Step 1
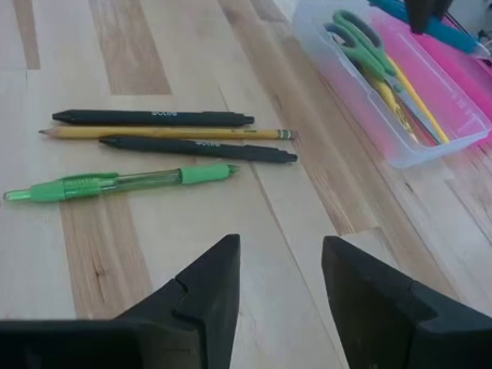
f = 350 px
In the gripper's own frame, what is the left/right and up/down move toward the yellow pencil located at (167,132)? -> left: 70 millimeters; up: 5 millimeters
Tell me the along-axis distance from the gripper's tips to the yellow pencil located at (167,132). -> 157 millimeters
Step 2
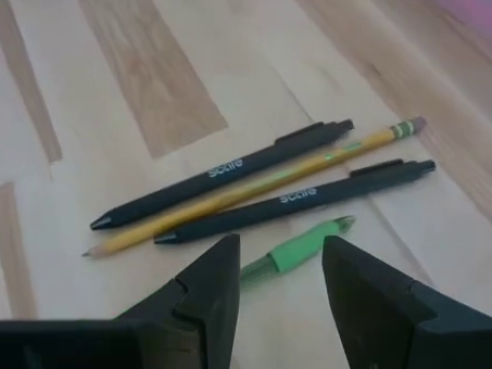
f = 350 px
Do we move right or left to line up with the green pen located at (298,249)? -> right
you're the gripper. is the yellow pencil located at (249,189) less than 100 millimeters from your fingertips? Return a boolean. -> true
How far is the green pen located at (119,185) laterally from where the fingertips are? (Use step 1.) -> left: 91 millimeters
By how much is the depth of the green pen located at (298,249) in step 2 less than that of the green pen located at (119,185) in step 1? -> 54 millimeters
